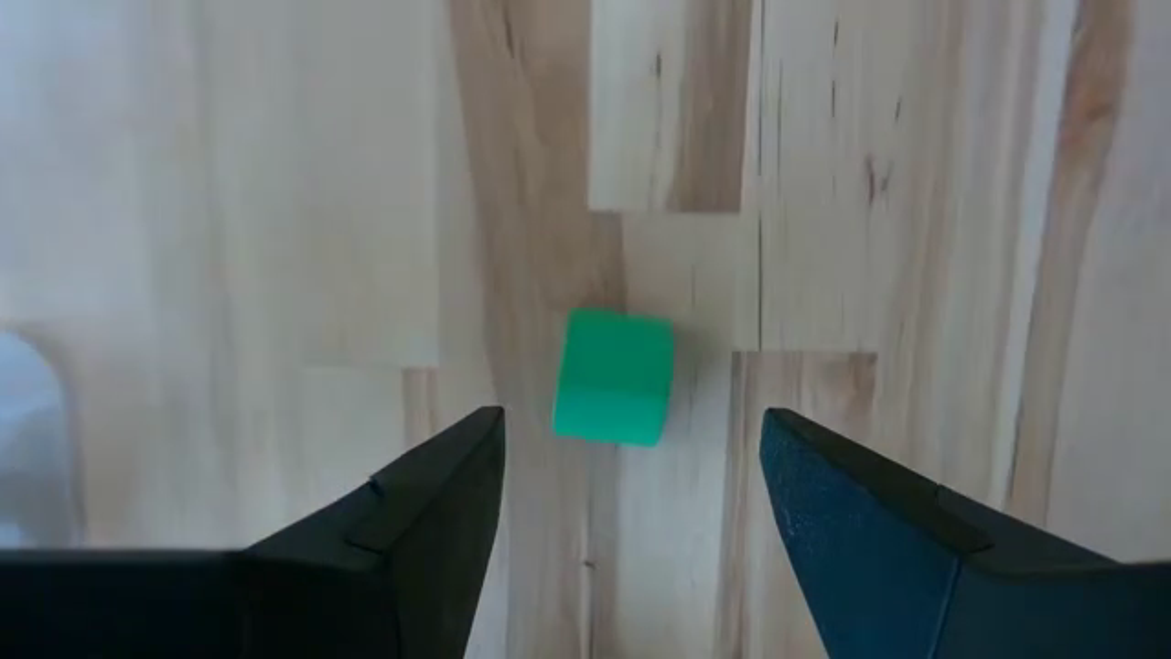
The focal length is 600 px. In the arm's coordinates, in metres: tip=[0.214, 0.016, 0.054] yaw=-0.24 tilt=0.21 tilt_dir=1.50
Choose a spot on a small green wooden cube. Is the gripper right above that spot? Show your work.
Small green wooden cube: pixel (613, 374)
Spot straight below the gripper: (634, 376)
Offset right in the picture ≈ -0.006 m
Offset up in the picture ≈ 0.001 m
Picture right, in the arm's axes = (cos(yaw), sin(yaw)) = (cos(-0.24), sin(-0.24)) = (0.971, -0.238)
Picture up, in the arm's axes = (-sin(yaw), cos(yaw)) = (0.238, 0.971)
Move = offset right × picture right + offset up × picture up = -0.006 × (0.971, -0.238) + 0.001 × (0.238, 0.971) = (-0.006, 0.002) m
Target = tip + move = (0.214, 0.016) + (-0.006, 0.002) = (0.208, 0.018) m
Distance to move = √((-0.006)² + 0.002²) = 0.006 m
Lined up (within 0.02 m)? 0.006 < 0.02, so yes
